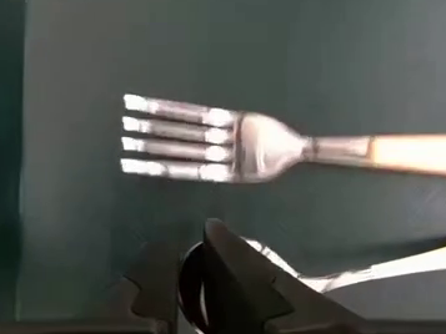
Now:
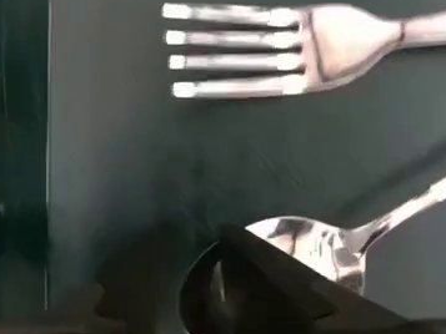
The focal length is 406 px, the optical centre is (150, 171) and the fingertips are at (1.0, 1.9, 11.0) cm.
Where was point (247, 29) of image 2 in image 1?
[189, 123]
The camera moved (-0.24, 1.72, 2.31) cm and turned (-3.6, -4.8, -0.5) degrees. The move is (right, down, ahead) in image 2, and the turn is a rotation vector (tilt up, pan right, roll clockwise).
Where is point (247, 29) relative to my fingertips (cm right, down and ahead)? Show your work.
Match in image 1: (189, 123)
Lens distortion: small
With the camera's turn undone = (189, 123) rotated by (3.6, 4.8, 0.5) degrees = (225, 97)
Disparity in y = 97 − 29 = 68 px
Pixels from centre = 97 − 171 = -74 px
Depth = (focal length × move down − pixels from centre × move ahead) ÷ disparity = (406 × 1.72 − (-74) × 2.31) ÷ 68 = (698.32 − (-170.94)) ÷ 68 = 869.26 ÷ 68 = 12.8 cm
Right of the camera = (x − centre x) × depth ÷ focal length = (247 − 150) × 12.8 ÷ 406 = 3.1 cm
Down from the camera = (y − centre y) × depth ÷ focal length = (29 − 171) × 12.8 ÷ 406 = -4.5 cm
From the fingertips = (right, down, depth) − fingertips = (3.1, -4.5, 12.8) − (1.0, 1.9, 11.0) = (2.1, -6.4, 1.8) cm
Is that point where the fingertips would close? no
